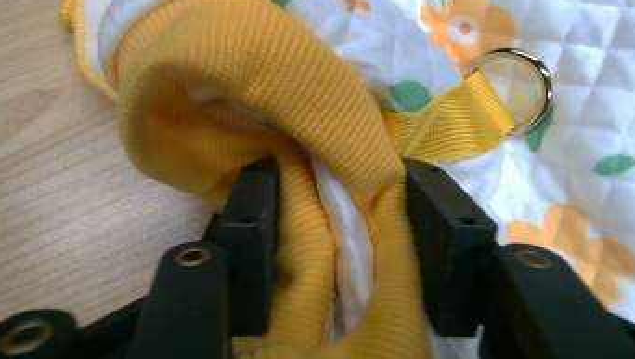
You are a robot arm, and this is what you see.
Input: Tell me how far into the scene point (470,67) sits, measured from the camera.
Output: 0.118 metres
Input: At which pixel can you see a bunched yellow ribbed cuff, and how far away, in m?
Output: (277,67), 0.071 metres
